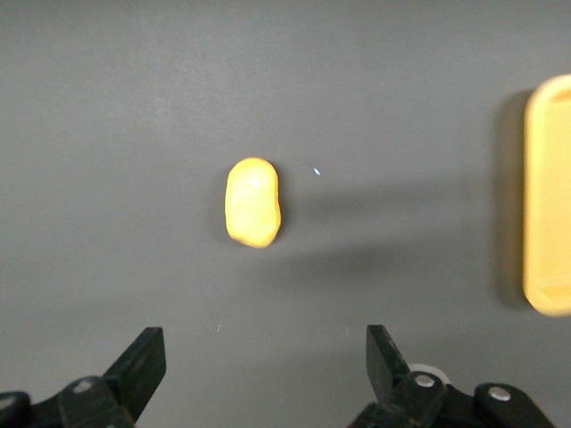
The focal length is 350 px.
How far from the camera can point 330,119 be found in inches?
14.82

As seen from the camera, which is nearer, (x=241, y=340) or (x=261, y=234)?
(x=261, y=234)

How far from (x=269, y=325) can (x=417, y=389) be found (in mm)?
345

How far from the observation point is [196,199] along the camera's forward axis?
393 millimetres

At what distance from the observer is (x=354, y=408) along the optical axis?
0.461 meters

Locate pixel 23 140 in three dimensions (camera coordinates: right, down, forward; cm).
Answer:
(-28.7, -8.4, 37.2)

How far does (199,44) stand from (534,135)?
0.366 meters

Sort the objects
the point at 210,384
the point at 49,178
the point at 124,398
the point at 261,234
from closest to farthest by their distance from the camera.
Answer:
the point at 124,398, the point at 261,234, the point at 49,178, the point at 210,384

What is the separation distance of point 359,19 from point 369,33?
1.8cm

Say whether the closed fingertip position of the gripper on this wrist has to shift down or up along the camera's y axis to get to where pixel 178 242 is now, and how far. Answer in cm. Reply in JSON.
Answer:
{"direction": "up", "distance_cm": 3.4}

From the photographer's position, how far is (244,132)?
1.238ft

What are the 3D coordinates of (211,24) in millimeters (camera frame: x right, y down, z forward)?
(-79, -198, 352)

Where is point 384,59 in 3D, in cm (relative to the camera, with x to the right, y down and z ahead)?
(10.1, -16.8, 36.4)

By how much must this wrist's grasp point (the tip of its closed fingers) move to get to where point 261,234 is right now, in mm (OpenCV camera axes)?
(-17, -45, 194)

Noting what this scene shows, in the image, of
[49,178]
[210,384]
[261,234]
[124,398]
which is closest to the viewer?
[124,398]

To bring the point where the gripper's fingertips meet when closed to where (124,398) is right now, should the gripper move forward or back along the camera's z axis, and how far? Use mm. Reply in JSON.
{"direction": "back", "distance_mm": 49}

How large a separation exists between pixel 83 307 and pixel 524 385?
0.579 metres

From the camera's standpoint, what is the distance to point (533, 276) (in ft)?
1.324

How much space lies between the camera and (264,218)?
0.354 metres

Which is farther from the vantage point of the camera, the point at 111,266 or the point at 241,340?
the point at 241,340

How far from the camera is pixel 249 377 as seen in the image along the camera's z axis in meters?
0.446

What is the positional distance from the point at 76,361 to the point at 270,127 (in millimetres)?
379

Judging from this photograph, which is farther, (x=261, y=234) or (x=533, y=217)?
(x=533, y=217)

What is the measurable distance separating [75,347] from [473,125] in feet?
1.783

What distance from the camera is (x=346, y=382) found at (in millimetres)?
451

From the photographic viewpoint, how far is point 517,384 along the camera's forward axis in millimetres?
459

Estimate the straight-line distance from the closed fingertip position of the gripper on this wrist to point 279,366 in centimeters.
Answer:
30.8
